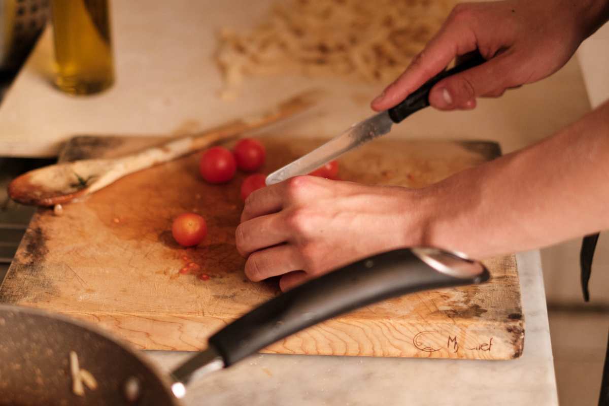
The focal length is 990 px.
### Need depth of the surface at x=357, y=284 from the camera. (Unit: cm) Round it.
55 cm.

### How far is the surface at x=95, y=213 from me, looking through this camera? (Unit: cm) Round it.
76 cm.

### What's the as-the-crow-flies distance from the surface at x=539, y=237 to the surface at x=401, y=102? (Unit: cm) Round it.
19 cm.

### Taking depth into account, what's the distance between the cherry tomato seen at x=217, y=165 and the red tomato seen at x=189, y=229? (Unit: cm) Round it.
9 cm.

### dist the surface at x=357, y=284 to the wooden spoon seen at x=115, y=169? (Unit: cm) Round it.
31 cm.

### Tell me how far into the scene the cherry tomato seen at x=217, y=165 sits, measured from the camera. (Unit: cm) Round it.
79 cm.

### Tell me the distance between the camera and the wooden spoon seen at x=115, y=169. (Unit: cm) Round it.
79 cm.

